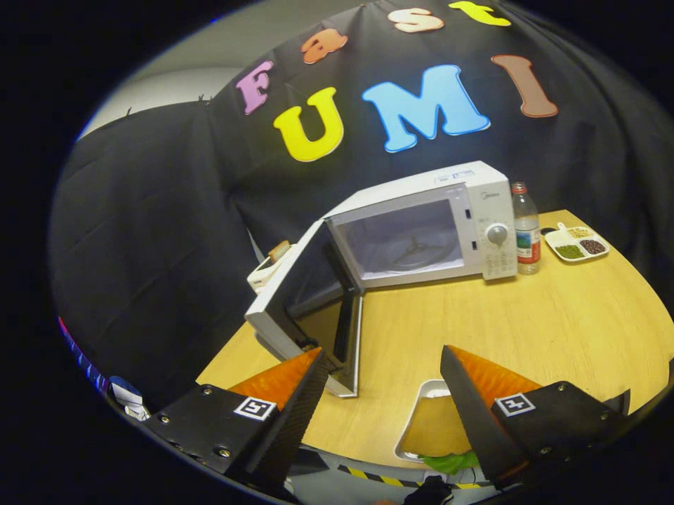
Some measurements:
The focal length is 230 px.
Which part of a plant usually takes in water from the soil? The roots
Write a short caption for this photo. Robot gripper facing an open microwave
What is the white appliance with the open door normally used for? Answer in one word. Heating
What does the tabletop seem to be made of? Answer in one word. Wood
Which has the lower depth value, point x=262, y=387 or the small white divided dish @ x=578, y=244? point x=262, y=387
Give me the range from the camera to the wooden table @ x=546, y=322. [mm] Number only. 241
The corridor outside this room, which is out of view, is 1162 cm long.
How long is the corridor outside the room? The corridor is 1162 cm long.
